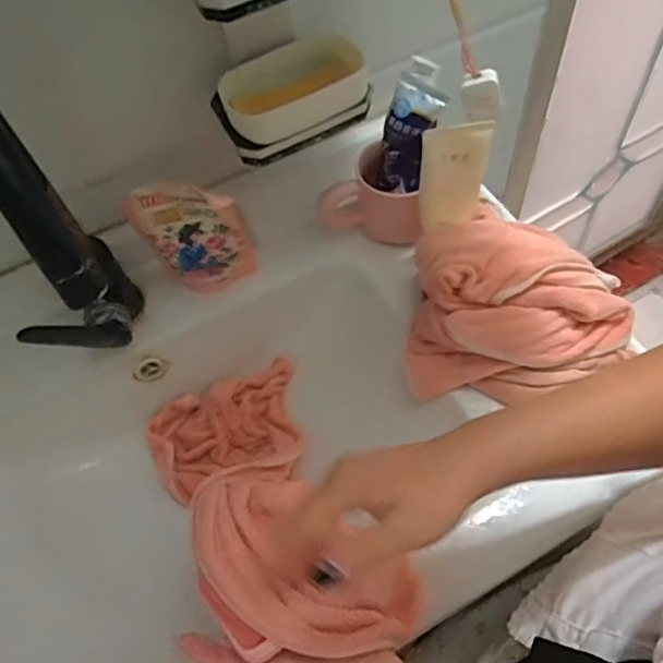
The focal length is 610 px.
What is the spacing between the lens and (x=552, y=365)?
0.516 meters

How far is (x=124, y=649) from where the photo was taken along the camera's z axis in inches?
21.77

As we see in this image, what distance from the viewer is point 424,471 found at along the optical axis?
1.112 ft

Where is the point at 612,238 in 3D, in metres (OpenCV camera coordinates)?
(0.665, -0.221, 1.449)

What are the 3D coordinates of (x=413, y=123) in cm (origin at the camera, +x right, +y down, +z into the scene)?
(7.6, -19.1, 56.1)

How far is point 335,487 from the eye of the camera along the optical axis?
13.08 inches

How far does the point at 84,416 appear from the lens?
0.650 meters

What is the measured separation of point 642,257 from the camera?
1469 mm

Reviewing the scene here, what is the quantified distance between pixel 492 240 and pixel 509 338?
0.084 metres

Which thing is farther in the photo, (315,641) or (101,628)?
(101,628)

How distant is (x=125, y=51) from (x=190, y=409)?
35.3cm

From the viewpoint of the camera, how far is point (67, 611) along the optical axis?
0.553 meters

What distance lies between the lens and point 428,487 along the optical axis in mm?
333

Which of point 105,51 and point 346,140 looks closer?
point 105,51

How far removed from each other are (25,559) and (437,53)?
24.44 inches

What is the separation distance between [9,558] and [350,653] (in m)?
0.352

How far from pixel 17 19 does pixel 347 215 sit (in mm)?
328

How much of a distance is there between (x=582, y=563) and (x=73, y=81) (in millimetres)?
566

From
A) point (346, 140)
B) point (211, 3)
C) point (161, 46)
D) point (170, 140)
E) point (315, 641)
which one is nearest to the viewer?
point (315, 641)

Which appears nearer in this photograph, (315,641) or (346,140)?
(315,641)

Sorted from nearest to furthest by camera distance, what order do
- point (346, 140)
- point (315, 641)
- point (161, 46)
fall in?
point (315, 641), point (161, 46), point (346, 140)

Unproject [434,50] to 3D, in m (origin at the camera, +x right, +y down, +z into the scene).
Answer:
(0.102, -0.278, 0.604)

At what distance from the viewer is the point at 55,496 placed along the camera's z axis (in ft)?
1.975
